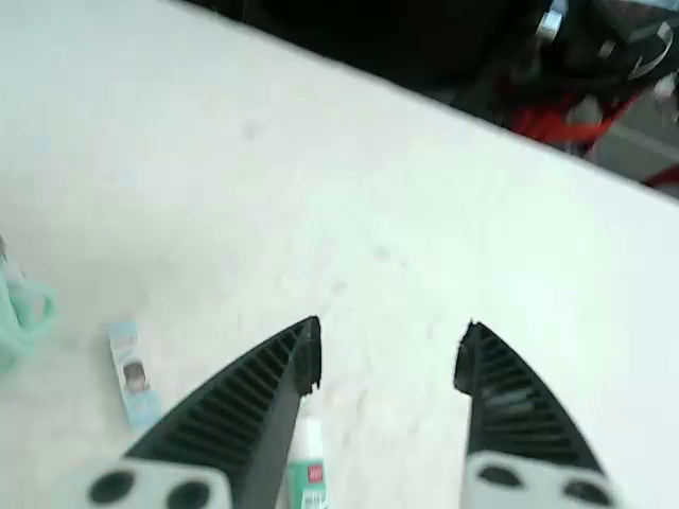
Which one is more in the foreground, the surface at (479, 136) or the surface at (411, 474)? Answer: the surface at (411, 474)
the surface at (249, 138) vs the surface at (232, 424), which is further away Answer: the surface at (249, 138)
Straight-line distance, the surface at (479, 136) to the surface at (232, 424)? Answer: 38.0 cm
